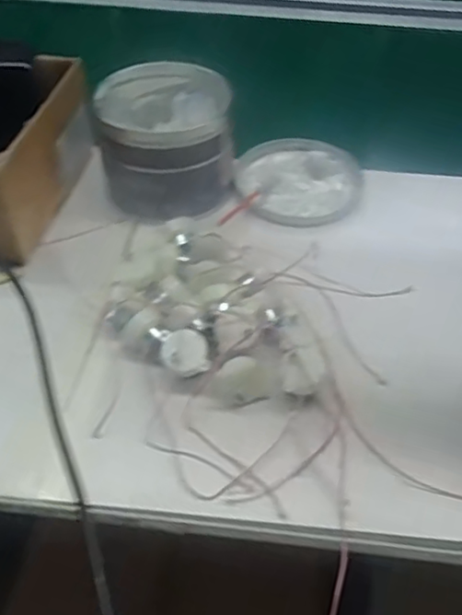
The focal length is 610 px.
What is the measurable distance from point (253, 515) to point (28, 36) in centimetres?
95.4

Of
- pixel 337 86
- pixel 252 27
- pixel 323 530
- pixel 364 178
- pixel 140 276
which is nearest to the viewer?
pixel 323 530

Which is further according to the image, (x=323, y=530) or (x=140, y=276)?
(x=140, y=276)

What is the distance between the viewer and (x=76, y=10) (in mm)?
968

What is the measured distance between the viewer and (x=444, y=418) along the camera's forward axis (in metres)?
0.433

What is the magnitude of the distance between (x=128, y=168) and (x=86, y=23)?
1.978 feet

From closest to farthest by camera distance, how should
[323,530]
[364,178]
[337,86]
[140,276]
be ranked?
[323,530] → [140,276] → [364,178] → [337,86]

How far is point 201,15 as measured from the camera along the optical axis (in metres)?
0.935

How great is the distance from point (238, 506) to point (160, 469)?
0.058 m

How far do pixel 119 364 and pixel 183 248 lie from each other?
0.120m

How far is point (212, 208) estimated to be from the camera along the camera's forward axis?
0.584m

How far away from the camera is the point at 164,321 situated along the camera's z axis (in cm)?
46.5

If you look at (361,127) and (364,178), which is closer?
(364,178)

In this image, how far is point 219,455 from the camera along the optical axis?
42.2 cm

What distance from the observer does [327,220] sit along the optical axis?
1.930 feet

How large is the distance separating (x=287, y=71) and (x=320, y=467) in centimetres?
80.9

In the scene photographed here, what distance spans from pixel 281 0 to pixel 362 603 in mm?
879

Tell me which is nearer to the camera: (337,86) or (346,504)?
(346,504)

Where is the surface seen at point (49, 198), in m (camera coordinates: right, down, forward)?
(-0.167, -0.101, 0.560)

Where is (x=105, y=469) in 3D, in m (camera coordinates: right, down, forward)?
(-0.082, 0.105, 0.418)

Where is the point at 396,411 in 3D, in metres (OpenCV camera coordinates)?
(0.117, 0.073, 0.438)

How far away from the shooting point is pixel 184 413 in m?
0.442

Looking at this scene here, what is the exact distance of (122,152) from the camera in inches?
20.61
